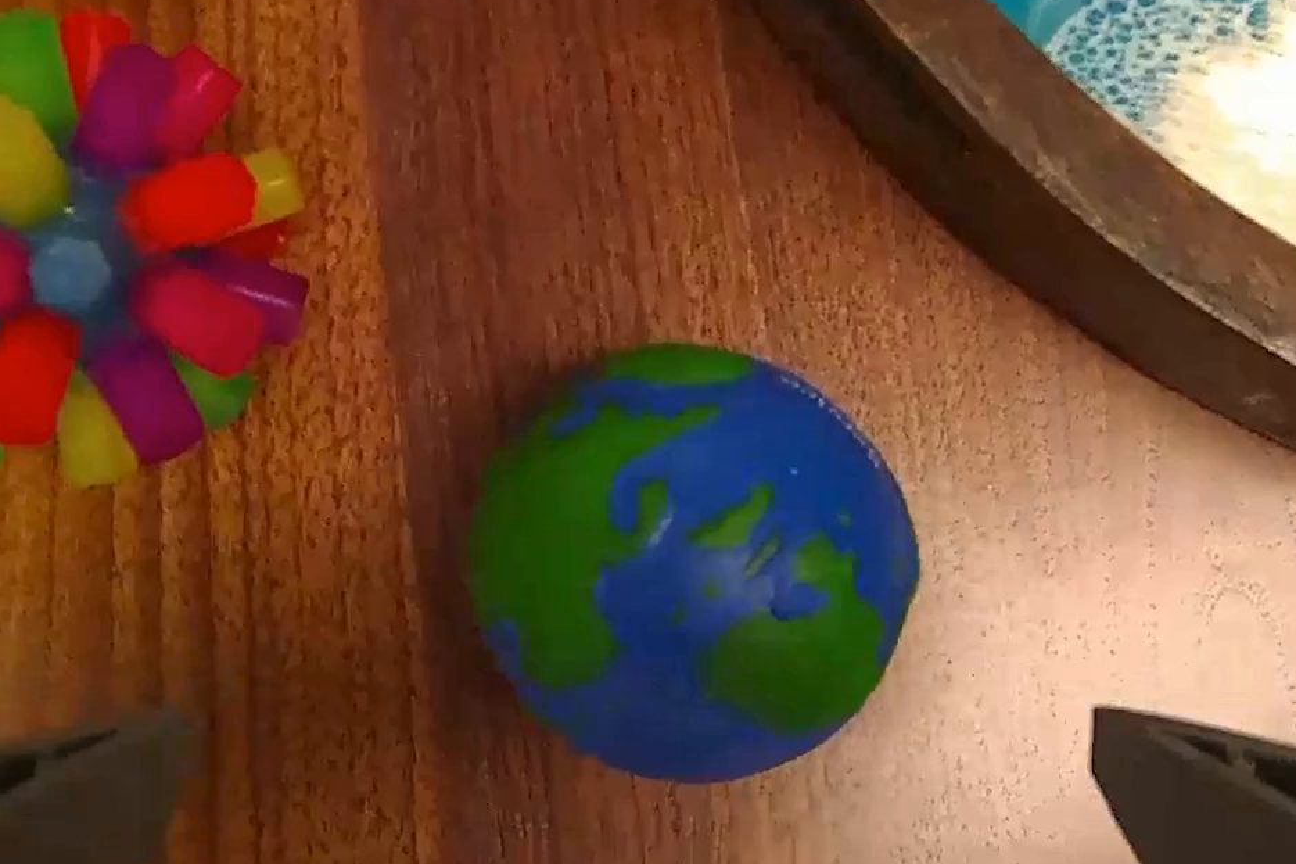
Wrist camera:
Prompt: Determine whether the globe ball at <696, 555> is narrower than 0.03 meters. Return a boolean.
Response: false

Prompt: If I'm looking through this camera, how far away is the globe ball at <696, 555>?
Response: roughly 0.172 meters

